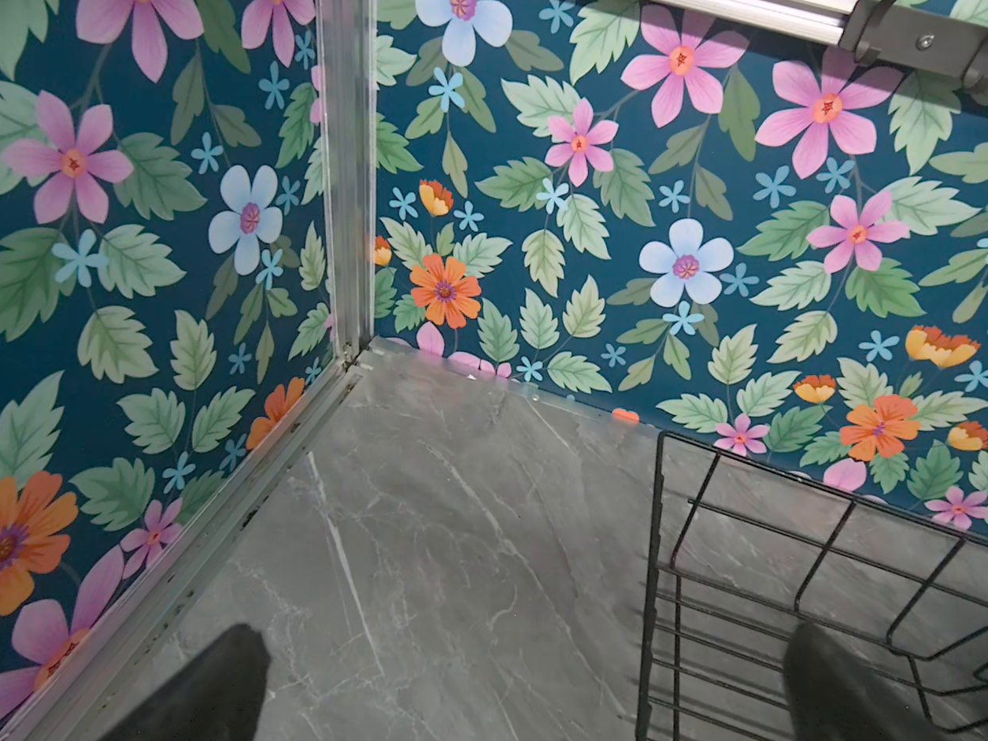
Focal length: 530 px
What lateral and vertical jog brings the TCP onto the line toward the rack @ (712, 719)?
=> Needs 13 centimetres right and 30 centimetres down to point at the rack @ (712, 719).
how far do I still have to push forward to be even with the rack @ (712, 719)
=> 16 centimetres along the approach axis.
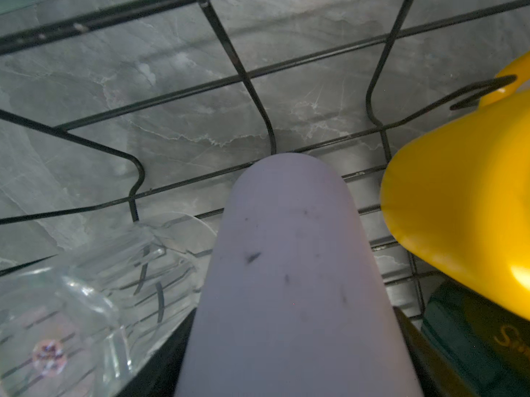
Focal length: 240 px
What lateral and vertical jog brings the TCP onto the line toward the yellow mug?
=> Needs 7 centimetres right and 5 centimetres up to point at the yellow mug.
